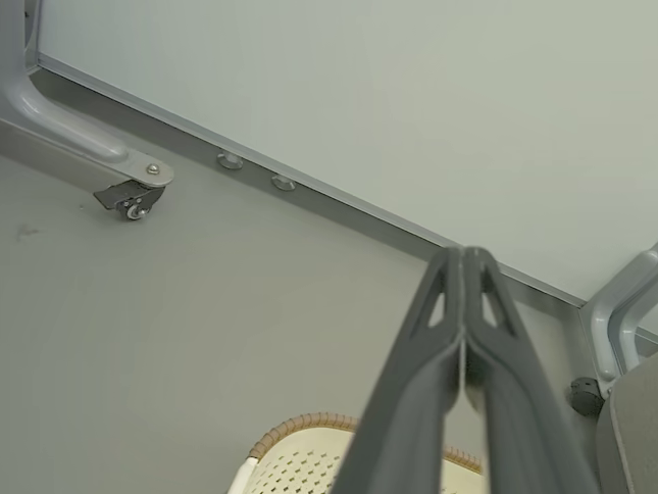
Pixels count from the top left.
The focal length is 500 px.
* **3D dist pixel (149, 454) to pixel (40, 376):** 130 mm
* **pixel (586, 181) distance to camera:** 693 mm
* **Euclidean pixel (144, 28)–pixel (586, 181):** 634 mm
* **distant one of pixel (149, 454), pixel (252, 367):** pixel (252, 367)
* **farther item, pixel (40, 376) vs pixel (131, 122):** pixel (131, 122)
